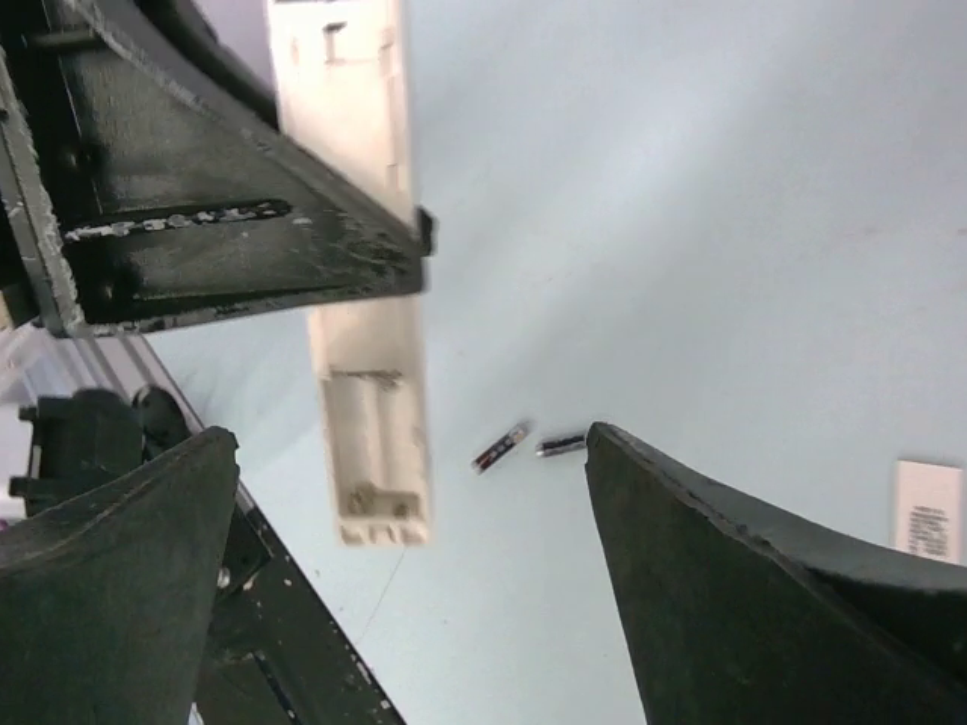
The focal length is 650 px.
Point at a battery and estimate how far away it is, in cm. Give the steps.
Position in the image: (517, 434)
Edge pixels: (475, 468), (528, 425)
Size in the image = √((528 − 475)² + (468 − 425)²) = 68 px
True size ≈ 4.6 cm
Depth = focal length × true size ÷ size in the image = 650 × 4.6 ÷ 68 = 44.0 cm
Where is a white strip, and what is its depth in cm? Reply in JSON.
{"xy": [334, 38], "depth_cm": 13.6}
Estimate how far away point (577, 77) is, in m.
0.529
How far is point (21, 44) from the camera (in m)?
0.126
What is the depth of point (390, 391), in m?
0.175
